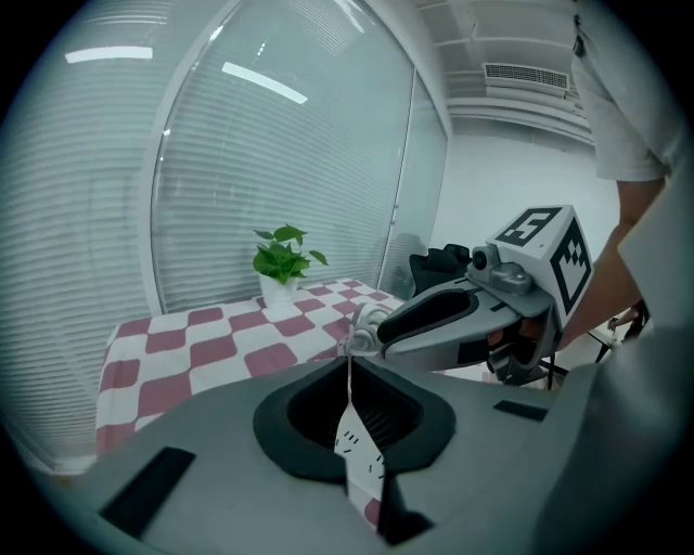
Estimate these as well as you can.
1. If you stretched a string from the spot at pixel (397, 138) straight to the plant at (284, 261), how long would it be in inches? Answer in a sentence. (Use unknown if it's out of view.)
The Euclidean distance from the spot at pixel (397, 138) to the plant at (284, 261) measures 38.7 inches.
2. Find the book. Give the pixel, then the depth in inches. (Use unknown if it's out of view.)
unknown
